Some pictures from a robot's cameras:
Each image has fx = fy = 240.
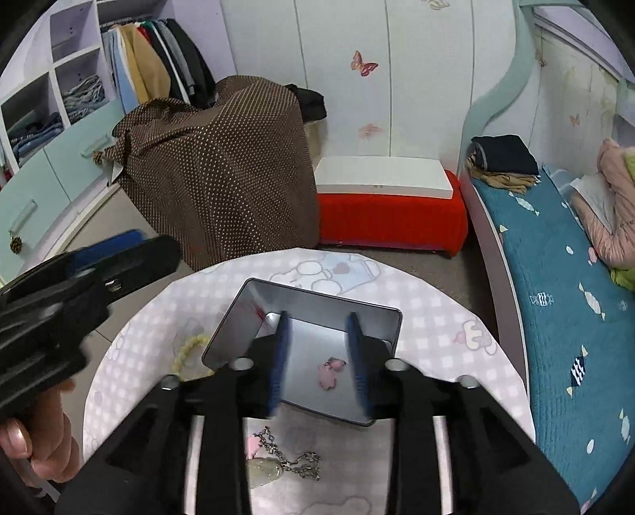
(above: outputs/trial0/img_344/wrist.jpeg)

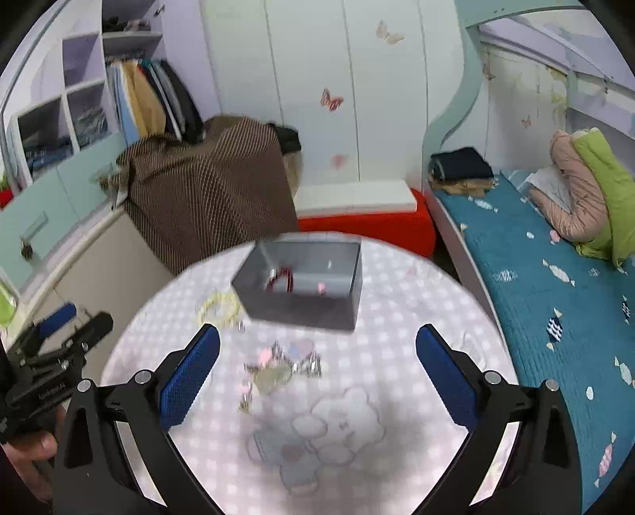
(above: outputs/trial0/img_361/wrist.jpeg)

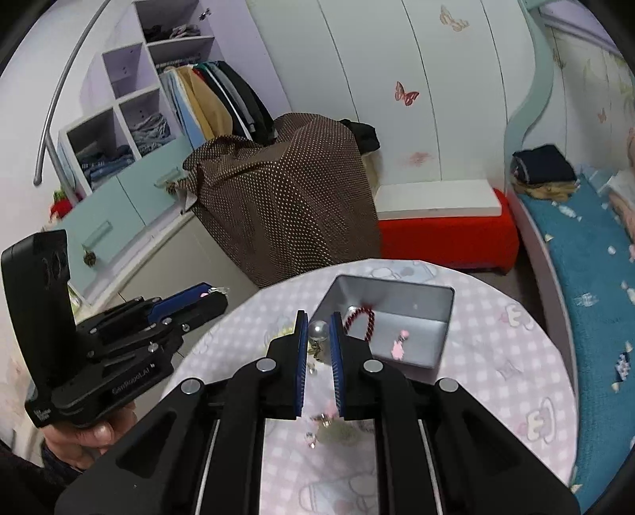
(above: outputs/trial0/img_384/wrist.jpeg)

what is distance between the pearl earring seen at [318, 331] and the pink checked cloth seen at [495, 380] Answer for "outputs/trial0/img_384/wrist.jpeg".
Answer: 217 millimetres.
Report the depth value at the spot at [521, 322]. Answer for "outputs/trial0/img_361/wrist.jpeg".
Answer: 485 millimetres.
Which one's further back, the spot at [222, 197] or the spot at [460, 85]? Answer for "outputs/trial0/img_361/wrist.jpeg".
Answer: The spot at [460, 85].
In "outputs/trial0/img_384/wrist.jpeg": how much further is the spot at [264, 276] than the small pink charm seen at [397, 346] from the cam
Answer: 781 millimetres.
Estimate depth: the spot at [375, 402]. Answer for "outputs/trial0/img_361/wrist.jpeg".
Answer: 207 millimetres.
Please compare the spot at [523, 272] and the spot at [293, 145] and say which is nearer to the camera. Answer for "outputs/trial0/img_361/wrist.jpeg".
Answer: The spot at [523, 272].
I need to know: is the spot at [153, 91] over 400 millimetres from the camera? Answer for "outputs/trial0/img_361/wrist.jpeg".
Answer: Yes.
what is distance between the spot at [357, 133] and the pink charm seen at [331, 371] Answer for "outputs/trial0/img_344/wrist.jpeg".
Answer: 1165 millimetres.
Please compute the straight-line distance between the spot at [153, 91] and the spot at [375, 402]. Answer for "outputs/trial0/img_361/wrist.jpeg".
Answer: 1334 millimetres.
